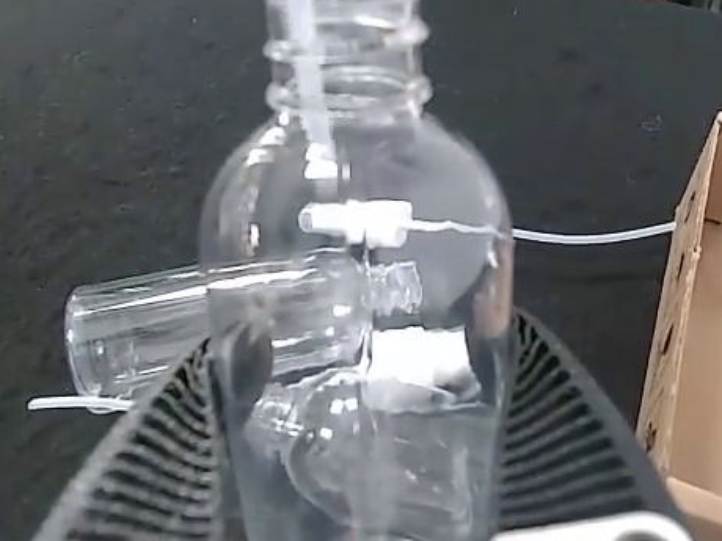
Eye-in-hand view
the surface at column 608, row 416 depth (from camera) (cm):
9.7
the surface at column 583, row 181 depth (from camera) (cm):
32.4
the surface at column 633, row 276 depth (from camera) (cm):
28.9
